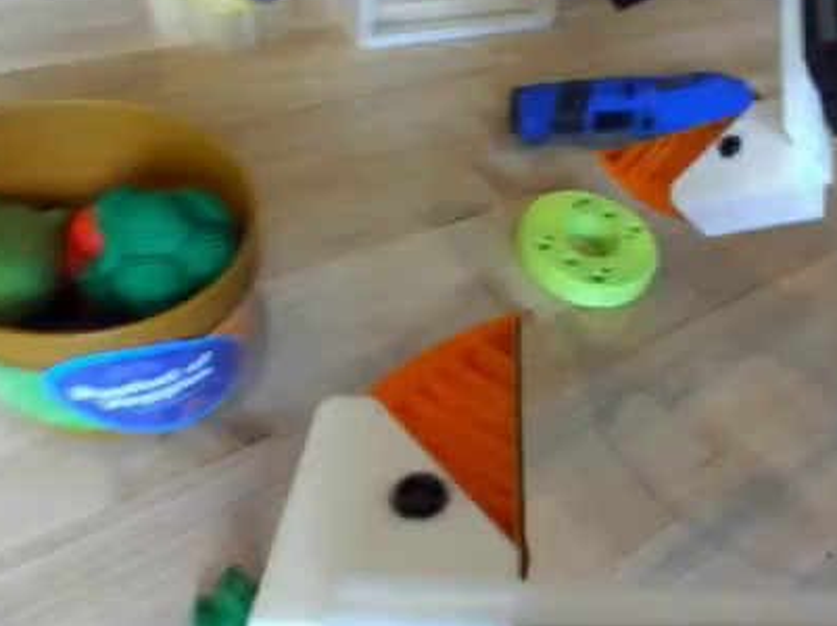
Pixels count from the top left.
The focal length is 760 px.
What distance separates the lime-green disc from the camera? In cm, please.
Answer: The lime-green disc sits about 49.1 centimeters away.
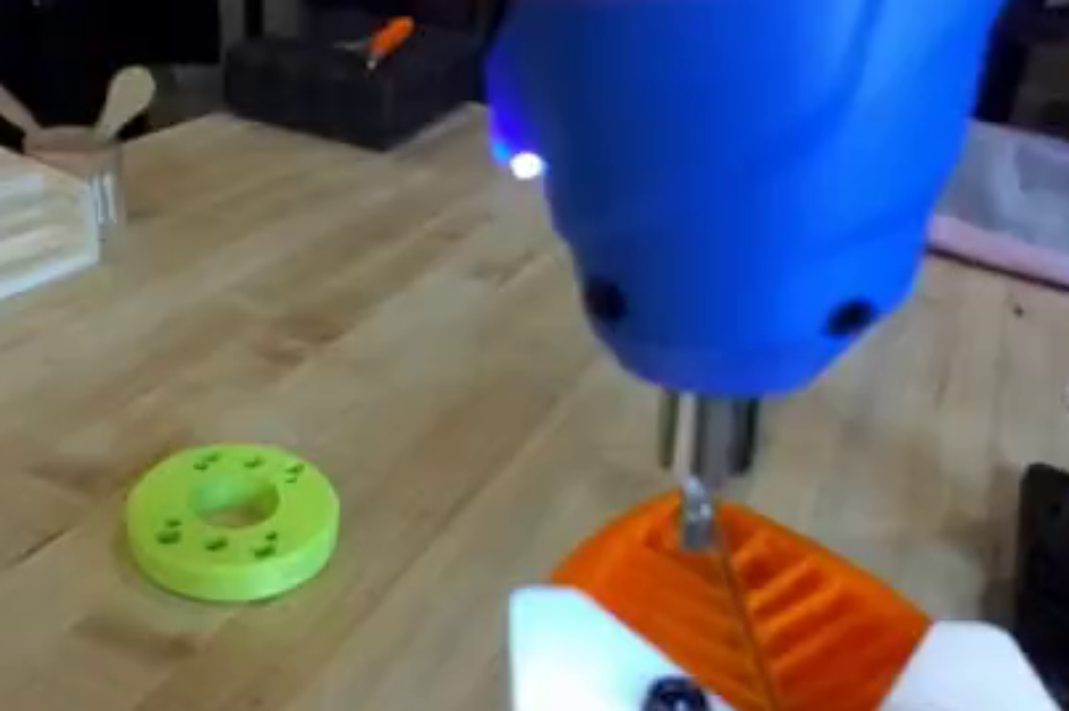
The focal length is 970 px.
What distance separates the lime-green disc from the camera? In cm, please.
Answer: The lime-green disc sits about 42.6 centimeters away.
